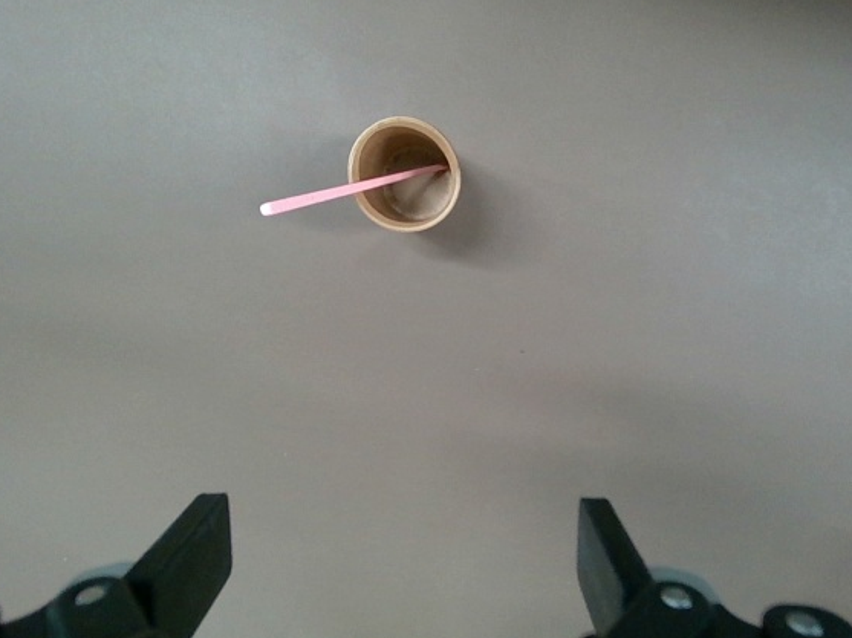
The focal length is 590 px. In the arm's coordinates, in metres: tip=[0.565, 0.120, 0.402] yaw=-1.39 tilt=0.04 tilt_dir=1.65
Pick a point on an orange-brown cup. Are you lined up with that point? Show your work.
Orange-brown cup: pixel (406, 204)
Going straight down, the gripper lands at: (450, 311)
Gap right in the image ≈ -0.040 m
Gap up in the image ≈ 0.101 m
Image right, in the arm's axes = (cos(yaw), sin(yaw)) = (cos(-1.39), sin(-1.39)) = (0.180, -0.984)
Image up, in the arm's axes = (-sin(yaw), cos(yaw)) = (0.984, 0.180)
Move = gap right · image right + gap up · image up = -0.040 · (0.180, -0.984) + 0.101 · (0.984, 0.180) = (0.092, 0.058) m
Target = tip + move = (0.565, 0.120) + (0.092, 0.058) = (0.657, 0.178) m
Length of the move = √(0.092² + 0.058²) = 0.109 m
Lined up (within 0.02 m)? 0.109 ≥ 0.02, so no
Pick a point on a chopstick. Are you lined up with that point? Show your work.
Chopstick: pixel (346, 190)
Going straight down, the gripper lands at: (450, 311)
Gap right in the image ≈ -0.066 m
Gap up in the image ≈ 0.105 m
Image right, in the arm's axes = (cos(yaw), sin(yaw)) = (cos(-1.39), sin(-1.39)) = (0.180, -0.984)
Image up, in the arm's axes = (-sin(yaw), cos(yaw)) = (0.984, 0.180)
Move = gap right · image right + gap up · image up = -0.066 · (0.180, -0.984) + 0.105 · (0.984, 0.180) = (0.091, 0.084) m
Target = tip + move = (0.565, 0.120) + (0.091, 0.084) = (0.656, 0.204) m
Length of the move = √(0.091² + 0.084²) = 0.124 m
Lined up (within 0.02 m)? 0.124 ≥ 0.02, so no
